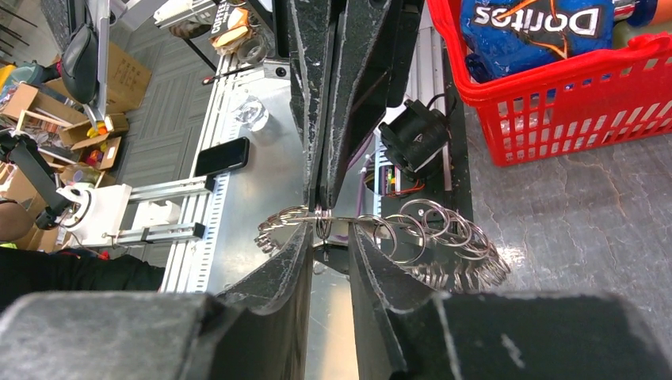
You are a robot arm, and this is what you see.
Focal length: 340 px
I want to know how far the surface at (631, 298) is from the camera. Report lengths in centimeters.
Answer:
40.1 cm, roughly.
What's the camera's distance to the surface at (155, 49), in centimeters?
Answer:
I'd estimate 293.2 cm.
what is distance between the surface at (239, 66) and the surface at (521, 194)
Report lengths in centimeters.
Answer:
Approximately 74.6 cm.
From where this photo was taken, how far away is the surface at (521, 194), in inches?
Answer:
Somewhere near 19.6 in.
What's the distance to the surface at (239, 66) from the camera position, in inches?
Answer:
The depth is 35.7 in.
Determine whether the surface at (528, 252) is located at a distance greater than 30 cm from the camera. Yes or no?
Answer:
Yes.
